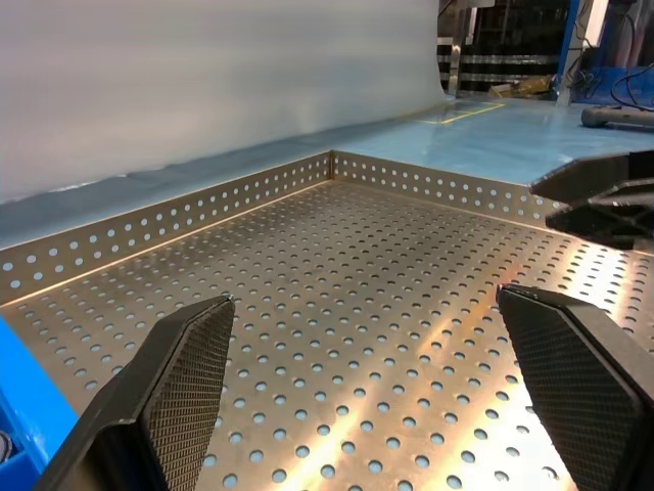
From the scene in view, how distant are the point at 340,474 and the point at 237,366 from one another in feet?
0.299

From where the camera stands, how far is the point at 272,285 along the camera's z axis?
1.057ft

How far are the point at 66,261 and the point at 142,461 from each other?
330 millimetres

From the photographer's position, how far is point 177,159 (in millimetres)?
585

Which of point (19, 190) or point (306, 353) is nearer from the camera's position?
point (306, 353)

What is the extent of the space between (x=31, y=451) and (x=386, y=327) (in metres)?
0.200

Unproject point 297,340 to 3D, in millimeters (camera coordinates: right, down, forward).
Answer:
(-19, 60, 266)

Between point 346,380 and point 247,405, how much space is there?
0.189 ft

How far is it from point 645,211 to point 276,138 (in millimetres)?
597

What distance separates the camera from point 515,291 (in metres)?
0.100

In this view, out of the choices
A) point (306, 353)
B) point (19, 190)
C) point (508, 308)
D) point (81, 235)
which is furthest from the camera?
point (19, 190)

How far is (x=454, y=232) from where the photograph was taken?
1.327ft

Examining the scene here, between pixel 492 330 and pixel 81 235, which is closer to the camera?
pixel 492 330

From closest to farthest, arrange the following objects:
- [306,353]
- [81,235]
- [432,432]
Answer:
[432,432] → [306,353] → [81,235]

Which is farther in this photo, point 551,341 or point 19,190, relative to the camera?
point 19,190

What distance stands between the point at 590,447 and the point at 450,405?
0.517ft

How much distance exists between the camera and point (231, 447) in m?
0.197

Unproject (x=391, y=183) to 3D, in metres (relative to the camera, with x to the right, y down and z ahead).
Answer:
(0.081, -0.083, 0.505)

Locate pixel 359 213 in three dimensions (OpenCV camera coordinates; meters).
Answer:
(0.036, -0.041, 0.450)

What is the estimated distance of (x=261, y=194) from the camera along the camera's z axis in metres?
0.470

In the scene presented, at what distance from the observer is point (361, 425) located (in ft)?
0.690

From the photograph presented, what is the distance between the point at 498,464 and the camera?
0.611ft

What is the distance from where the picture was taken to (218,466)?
0.187 metres
